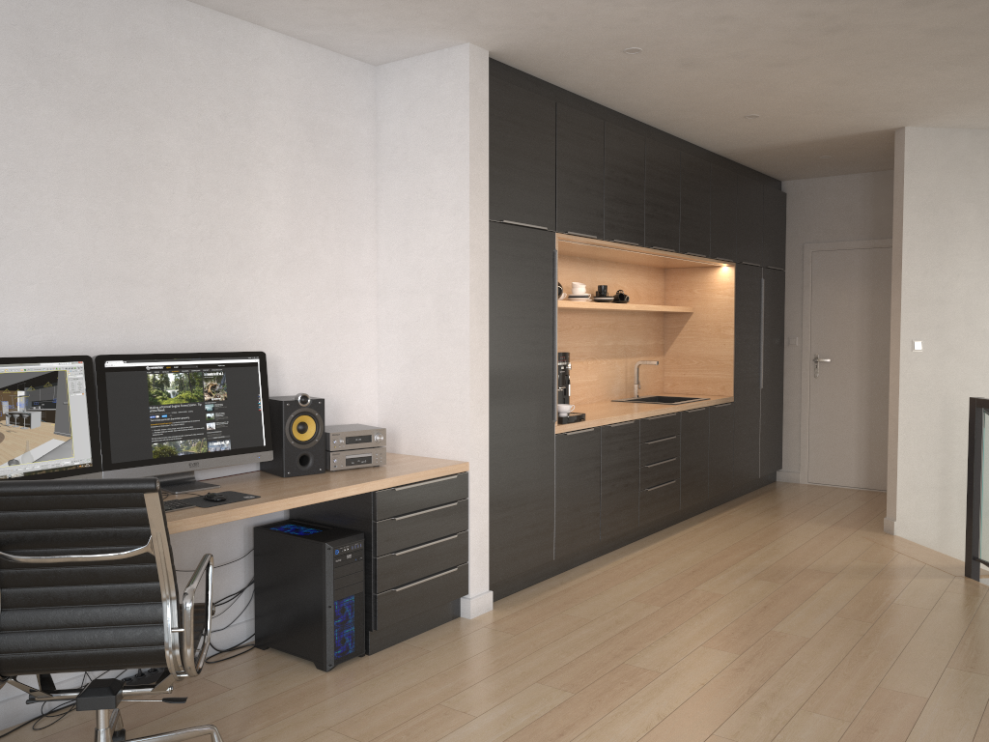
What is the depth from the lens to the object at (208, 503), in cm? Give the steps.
Edge pixels: (186, 504), (251, 494)
True size across the line of sight ≈ 24.3 cm
Apparent size = √((251 - 186)² + (504 - 494)²) = 66 px
Focal length ≈ 860 px
Distance from the camera = focal length · true size / apparent size = 860 · 24.3 / 66 = 316.6 cm
